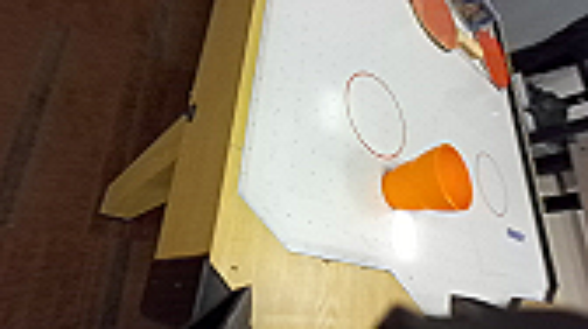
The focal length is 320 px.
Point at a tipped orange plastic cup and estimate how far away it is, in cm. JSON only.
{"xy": [428, 180], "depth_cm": 34.0}
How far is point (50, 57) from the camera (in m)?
0.913
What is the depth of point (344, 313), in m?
0.294
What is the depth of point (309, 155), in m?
0.337
